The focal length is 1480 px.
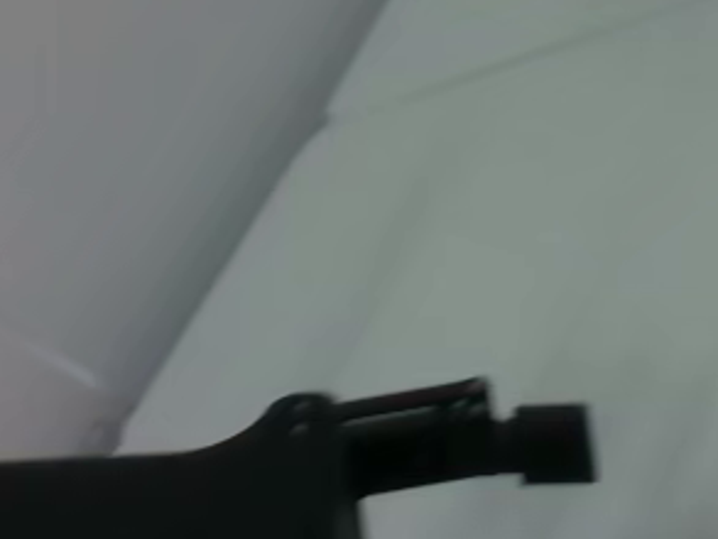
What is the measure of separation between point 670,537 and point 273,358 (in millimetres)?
353

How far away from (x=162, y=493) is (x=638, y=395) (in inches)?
7.00

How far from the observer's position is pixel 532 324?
0.54 meters

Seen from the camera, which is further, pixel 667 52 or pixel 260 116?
pixel 260 116

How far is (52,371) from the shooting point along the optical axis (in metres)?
0.88

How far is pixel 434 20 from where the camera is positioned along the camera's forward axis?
2.742 feet

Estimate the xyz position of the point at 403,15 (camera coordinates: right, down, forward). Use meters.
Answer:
(0.027, -0.153, 0.893)

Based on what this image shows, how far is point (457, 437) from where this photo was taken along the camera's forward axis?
0.35m

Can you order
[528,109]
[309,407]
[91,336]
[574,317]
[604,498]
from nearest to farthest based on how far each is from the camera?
1. [309,407]
2. [604,498]
3. [574,317]
4. [528,109]
5. [91,336]

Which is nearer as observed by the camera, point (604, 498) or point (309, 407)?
point (309, 407)

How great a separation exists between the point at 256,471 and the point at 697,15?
1.076 ft

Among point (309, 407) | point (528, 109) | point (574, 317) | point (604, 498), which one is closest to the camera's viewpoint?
point (309, 407)

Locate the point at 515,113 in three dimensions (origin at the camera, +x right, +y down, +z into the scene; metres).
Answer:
(0.071, -0.071, 0.667)

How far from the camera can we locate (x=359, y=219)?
2.449 ft

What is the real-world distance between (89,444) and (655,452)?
1.724 feet

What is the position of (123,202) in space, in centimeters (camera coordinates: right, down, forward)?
(-14.0, -4.0, 89.8)

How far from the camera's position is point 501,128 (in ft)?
2.20

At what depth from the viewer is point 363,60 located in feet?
2.96

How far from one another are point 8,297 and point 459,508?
44.1cm

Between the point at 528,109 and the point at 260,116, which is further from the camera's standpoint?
the point at 260,116

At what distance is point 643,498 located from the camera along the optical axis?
42.0cm

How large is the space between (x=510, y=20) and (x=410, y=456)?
16.90 inches

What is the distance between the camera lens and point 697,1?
0.59 metres
